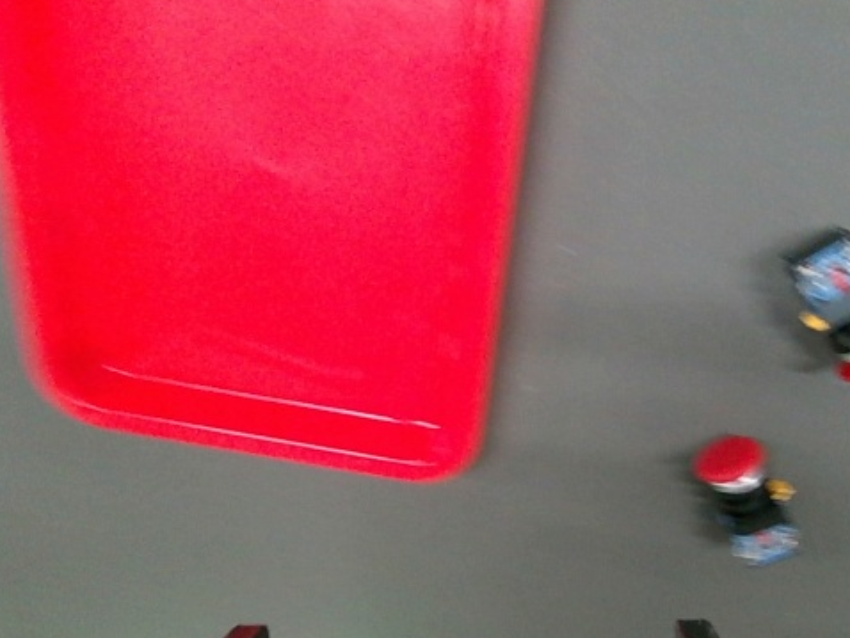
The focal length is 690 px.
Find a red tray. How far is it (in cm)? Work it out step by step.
Pixel: (264, 205)
Endpoints: (6, 227), (511, 227)
Apparent span = 511 - 6 = 505 px
Real span ≈ 27.7 cm
Depth = focal length · real span / apparent span = 690 · 27.7 / 505 = 37.8 cm
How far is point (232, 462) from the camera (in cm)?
45.3
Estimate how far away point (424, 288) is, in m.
0.394
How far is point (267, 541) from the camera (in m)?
0.477
